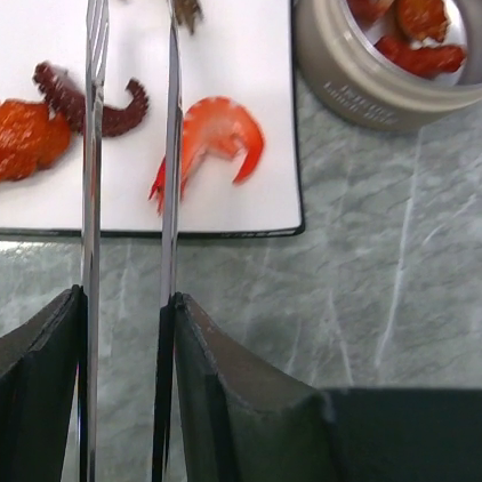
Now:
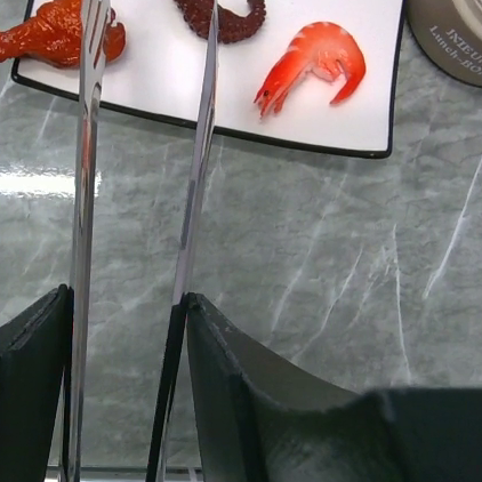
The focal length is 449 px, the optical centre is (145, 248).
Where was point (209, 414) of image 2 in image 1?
on the gripper
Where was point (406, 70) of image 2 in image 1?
[311, 126]
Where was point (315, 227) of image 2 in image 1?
[246, 312]
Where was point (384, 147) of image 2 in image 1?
[297, 223]
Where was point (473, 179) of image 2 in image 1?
[404, 228]
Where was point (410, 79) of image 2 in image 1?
[318, 135]
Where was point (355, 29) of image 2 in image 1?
[245, 97]
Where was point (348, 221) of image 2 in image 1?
[280, 298]
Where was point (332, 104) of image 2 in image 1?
[236, 183]
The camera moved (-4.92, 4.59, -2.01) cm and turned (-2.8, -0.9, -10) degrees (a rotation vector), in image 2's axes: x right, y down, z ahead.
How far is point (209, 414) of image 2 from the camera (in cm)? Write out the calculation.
In image 1: it moves with the camera, so can't triangulate
Depth by eye ≈ 9.6 cm
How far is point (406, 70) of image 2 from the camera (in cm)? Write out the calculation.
In image 1: (311, 126)
Lens distortion: small
Corrected for the turn = (311, 126) rotated by (2.8, 0.9, 10) degrees = (342, 133)
Disparity in x = 342 − 406 = -64 px
Pixels from centre = 342 − 145 = 197 px
Depth = (focal length × move right − pixels from centre × move ahead) / disparity = (449 × (-4.92) − 197 × (-2.01)) / (-64) = (-2209.08 − (-395.97)) / (-64) = -1813.11 / (-64) = 28.3 cm
